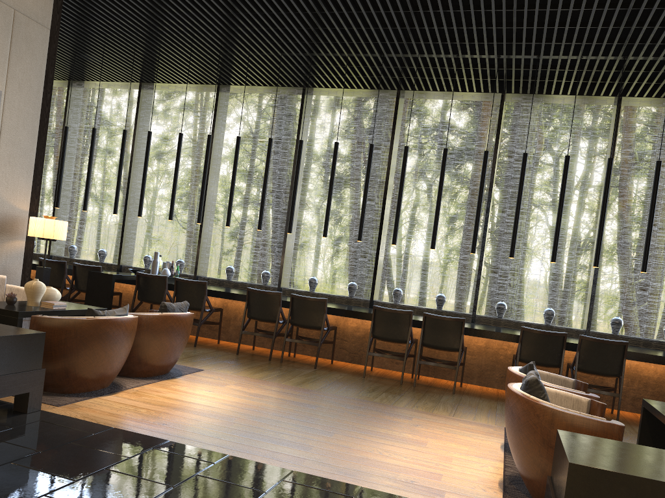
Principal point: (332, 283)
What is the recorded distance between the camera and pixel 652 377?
252 inches

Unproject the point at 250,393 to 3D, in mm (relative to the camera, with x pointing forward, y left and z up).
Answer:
(4996, 708, -965)

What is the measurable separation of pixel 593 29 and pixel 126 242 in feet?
25.2

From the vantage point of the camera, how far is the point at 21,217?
20.5 feet

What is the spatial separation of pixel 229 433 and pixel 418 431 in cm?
151

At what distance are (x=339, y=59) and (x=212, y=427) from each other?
5.60 m

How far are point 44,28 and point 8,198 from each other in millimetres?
1891

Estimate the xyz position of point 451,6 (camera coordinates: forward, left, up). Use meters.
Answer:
(5.75, -1.18, 2.77)

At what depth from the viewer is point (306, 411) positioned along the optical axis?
15.2 ft

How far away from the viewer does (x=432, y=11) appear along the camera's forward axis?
19.4 ft

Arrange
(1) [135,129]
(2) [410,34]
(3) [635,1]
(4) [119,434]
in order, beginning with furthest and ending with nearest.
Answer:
(1) [135,129], (2) [410,34], (3) [635,1], (4) [119,434]

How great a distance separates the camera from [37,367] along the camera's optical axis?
3680mm

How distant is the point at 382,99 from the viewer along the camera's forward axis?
2191 centimetres

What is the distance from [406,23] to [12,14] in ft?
13.4

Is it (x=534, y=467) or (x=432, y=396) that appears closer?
(x=534, y=467)

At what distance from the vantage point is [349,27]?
21.8ft

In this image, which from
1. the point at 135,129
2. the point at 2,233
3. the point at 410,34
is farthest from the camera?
the point at 135,129

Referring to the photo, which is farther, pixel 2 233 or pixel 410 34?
pixel 410 34

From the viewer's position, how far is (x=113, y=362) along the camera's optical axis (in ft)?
14.3

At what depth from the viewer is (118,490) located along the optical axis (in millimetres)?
2679

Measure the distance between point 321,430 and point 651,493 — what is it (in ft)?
7.74

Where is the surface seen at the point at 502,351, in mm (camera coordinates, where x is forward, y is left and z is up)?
(6864, -2035, -822)
